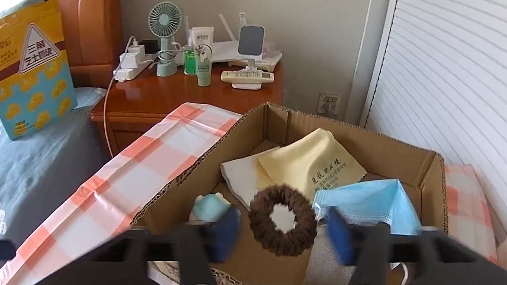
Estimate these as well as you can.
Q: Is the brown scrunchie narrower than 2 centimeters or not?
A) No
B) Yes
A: A
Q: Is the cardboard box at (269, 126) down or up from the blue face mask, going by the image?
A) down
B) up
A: B
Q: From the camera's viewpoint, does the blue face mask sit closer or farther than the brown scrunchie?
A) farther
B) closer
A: A
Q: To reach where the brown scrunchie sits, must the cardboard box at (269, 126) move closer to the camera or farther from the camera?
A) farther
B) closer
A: B
